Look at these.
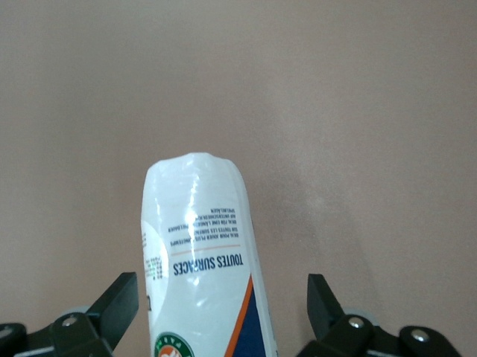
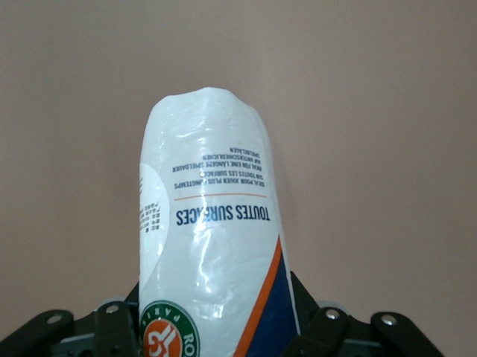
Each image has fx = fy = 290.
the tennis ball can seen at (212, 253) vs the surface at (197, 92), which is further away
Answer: The surface at (197, 92) is deeper.
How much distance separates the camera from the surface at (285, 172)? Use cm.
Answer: It's about 24.4 cm away.
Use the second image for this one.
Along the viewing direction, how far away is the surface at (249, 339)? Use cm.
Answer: Estimated at 9.6 cm.
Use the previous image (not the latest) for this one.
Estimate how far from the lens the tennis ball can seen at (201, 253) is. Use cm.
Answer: 15.0 cm, roughly.
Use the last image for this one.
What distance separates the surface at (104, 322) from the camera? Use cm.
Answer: 10.3 cm or so.
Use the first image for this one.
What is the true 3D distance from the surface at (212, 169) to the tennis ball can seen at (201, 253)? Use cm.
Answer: 5.0 cm or so.
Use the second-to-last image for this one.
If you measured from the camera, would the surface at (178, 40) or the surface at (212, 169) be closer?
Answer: Pretty sure it's the surface at (212, 169).
